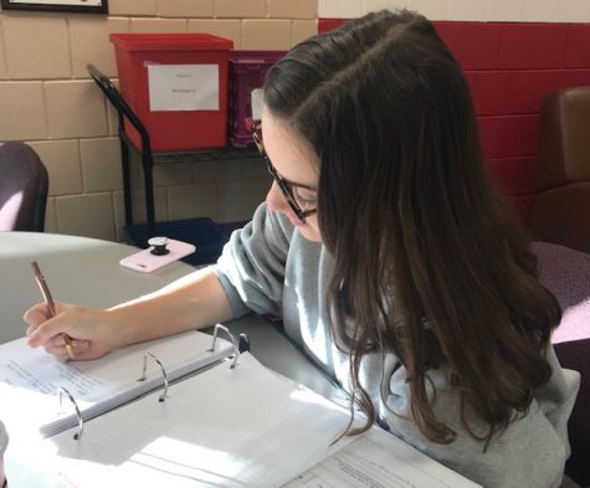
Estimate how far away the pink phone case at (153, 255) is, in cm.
121.5
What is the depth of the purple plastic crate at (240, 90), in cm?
188.7
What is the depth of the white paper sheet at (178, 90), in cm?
180.6
